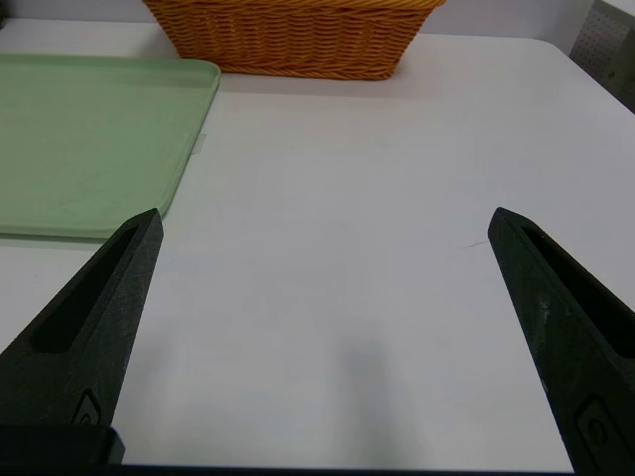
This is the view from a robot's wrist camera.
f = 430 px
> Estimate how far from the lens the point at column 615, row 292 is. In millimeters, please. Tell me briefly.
Somewhere near 255mm.
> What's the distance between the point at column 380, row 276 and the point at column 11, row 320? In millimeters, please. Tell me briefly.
roughly 200mm
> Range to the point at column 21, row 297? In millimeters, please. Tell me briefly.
About 221mm from the camera.
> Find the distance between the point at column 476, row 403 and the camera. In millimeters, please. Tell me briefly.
Roughly 197mm from the viewpoint.
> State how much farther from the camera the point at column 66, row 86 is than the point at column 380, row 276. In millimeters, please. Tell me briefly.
Something like 153mm.
